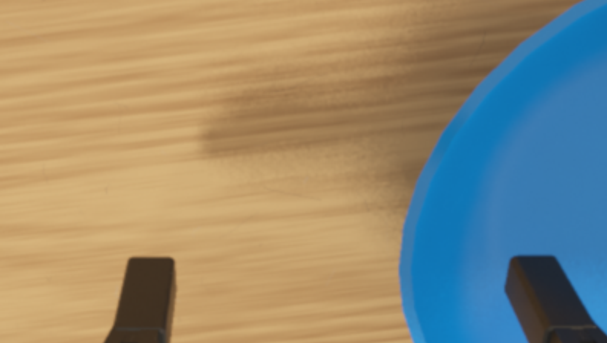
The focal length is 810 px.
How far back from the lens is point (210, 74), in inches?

8 inches

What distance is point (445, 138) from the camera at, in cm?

18 centimeters

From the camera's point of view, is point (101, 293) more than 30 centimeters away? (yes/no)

No

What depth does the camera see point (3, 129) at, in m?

0.21 meters

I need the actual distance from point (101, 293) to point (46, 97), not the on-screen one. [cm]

6 centimeters

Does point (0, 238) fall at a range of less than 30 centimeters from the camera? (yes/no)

Yes

